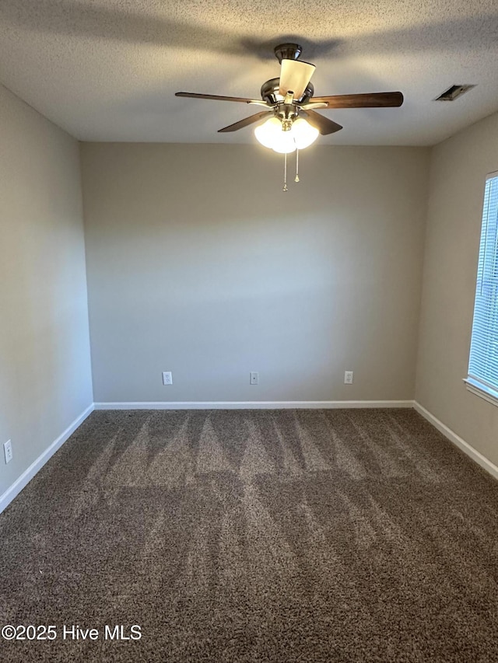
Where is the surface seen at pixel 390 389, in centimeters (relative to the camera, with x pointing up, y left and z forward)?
(-57, -140, 388)

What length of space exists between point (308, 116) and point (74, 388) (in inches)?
110

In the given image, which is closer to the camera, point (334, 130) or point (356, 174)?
point (334, 130)

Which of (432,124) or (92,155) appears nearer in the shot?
(432,124)

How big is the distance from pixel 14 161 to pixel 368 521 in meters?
3.03

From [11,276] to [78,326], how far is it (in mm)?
1090

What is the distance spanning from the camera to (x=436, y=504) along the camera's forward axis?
2381 mm

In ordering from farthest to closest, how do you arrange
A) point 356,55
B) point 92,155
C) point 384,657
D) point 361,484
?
point 92,155
point 361,484
point 356,55
point 384,657

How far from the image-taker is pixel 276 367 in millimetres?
3812

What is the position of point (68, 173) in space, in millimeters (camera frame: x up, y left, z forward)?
(1302, 1485, 3217)

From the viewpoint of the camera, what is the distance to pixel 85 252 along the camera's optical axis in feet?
11.7

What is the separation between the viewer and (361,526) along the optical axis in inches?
85.8

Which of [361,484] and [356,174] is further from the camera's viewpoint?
[356,174]

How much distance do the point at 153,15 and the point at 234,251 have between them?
6.89 feet

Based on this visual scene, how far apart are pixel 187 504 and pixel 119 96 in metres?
2.54

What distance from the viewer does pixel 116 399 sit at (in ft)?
12.5

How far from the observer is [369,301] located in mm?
3725

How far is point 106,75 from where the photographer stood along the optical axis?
2125mm

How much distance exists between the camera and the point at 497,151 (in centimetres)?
261

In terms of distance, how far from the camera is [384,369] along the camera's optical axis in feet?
12.6

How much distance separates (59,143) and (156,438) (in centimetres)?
247

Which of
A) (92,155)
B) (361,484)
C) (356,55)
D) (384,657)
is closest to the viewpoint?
(384,657)

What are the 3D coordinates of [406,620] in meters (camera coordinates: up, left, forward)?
(-1.20, -0.65, 1.62)
